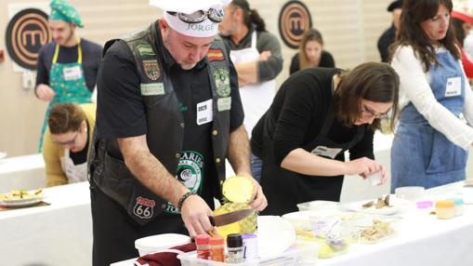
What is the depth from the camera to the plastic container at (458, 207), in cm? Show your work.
Edges: (456, 197), (460, 215)
True size parallel to the image plane ≈ 6.6 cm
Apparent size = √((460 − 456)² + (215 − 197)²) = 18 px
Focal length ≈ 830 px
Distance from the camera = focal length × true size / apparent size = 830 × 6.6 / 18 = 304.3 cm
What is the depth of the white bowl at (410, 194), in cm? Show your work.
Edges: (394, 193), (425, 193)
True size parallel to the image plane ≈ 12.4 cm
Apparent size = 425 − 394 = 31 px
Distance from the camera = focal length × true size / apparent size = 830 × 12.4 / 31 = 332.0 cm
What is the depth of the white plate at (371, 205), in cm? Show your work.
Edges: (341, 205), (401, 209)
True size parallel to the image plane ≈ 22.1 cm
Apparent size = √((401 − 341)² + (209 − 205)²) = 60 px
Distance from the camera = focal length × true size / apparent size = 830 × 22.1 / 60 = 305.7 cm
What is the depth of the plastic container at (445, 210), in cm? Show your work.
Edges: (434, 209), (456, 209)
True size parallel to the image plane ≈ 7.6 cm
Apparent size = 456 − 434 = 22 px
Distance from the camera = focal length × true size / apparent size = 830 × 7.6 / 22 = 286.7 cm
